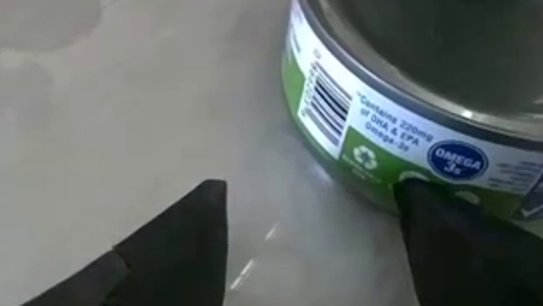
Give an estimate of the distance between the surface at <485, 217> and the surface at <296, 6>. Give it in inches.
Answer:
The distance from the surface at <485, 217> to the surface at <296, 6> is 2.0 in.
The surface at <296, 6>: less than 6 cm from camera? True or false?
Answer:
false
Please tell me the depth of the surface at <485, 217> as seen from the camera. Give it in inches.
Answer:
Relative to the camera, the surface at <485, 217> sits at a depth of 3.5 in.
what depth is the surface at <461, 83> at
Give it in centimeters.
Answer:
In camera coordinates, the surface at <461, 83> has a depth of 9.4 cm.
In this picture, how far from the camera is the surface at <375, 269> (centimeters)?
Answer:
In camera coordinates, the surface at <375, 269> has a depth of 11.5 cm.
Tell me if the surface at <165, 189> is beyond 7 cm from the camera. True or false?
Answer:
true
